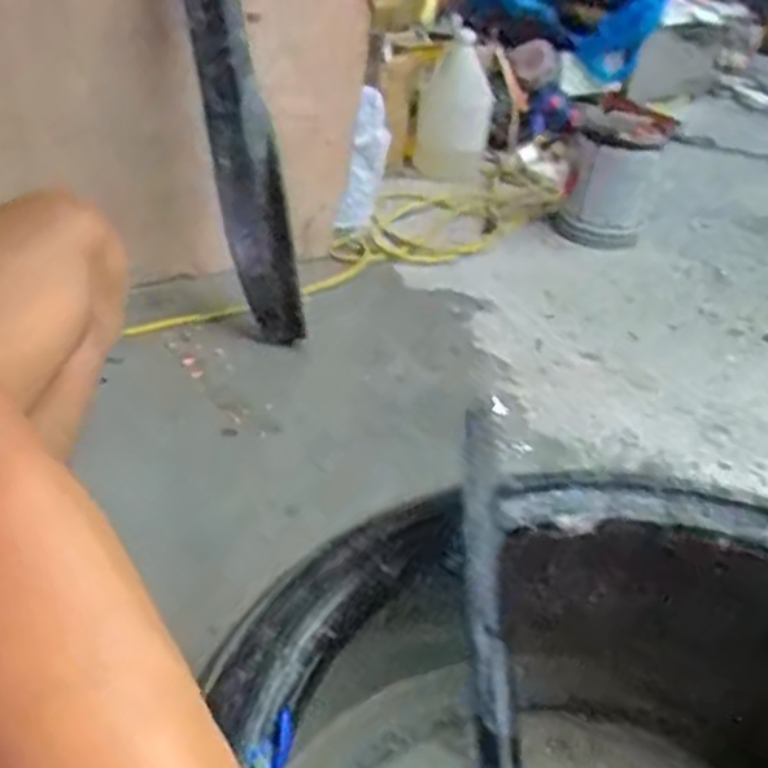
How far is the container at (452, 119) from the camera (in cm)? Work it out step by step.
Edge pixels: (466, 43), (444, 181)
Real size ≈ 29.6 cm
Apparent size = √((466 − 444)² + (181 − 43)²) = 140 px
Focal length ≈ 870 px
Distance from the camera = focal length × real size / apparent size = 870 × 29.6 / 140 = 183.9 cm
